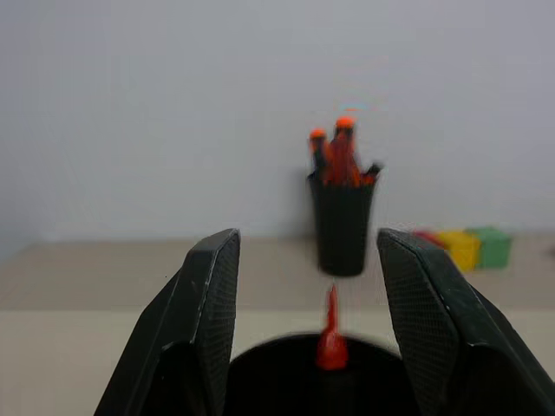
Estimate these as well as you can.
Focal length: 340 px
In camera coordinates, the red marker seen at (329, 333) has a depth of 5 in.
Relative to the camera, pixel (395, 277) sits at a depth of 4 in.
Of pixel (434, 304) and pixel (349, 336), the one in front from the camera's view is pixel (434, 304).
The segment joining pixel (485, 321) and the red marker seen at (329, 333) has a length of 3 in.
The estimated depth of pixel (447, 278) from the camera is 3 in.
